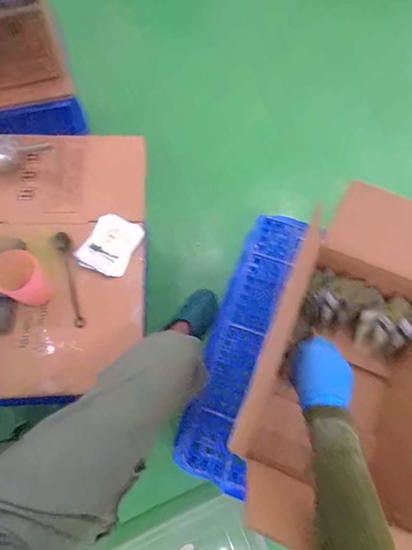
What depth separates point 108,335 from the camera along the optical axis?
0.706 metres

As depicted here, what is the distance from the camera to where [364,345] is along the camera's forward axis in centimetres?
69.3

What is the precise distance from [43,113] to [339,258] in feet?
2.703

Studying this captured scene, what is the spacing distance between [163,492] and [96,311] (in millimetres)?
556

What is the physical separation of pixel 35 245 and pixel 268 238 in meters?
0.503

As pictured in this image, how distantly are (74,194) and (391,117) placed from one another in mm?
1763

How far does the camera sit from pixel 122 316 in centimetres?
72.0

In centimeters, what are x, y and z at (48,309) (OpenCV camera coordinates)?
(-31.3, 7.0, 72.0)

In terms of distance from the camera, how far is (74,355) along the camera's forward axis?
68.8 cm

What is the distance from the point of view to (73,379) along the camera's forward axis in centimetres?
66.3

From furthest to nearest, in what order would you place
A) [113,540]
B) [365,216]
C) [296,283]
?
[113,540] > [296,283] > [365,216]

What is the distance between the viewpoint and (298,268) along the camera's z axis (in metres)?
0.667

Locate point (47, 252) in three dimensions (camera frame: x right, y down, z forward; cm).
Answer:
(-33.3, -4.8, 76.1)

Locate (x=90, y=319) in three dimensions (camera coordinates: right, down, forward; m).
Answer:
(-0.230, 0.089, 0.721)

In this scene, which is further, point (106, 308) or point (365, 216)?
point (106, 308)

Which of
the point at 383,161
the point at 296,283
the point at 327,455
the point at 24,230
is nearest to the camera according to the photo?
the point at 327,455

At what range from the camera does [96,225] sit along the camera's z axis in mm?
793

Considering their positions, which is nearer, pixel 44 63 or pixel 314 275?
pixel 314 275

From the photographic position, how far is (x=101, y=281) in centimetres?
75.4

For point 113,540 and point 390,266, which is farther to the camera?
point 113,540

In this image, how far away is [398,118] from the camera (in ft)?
6.014

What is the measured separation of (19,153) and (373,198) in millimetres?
747

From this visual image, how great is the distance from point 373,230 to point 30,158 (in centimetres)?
73.6
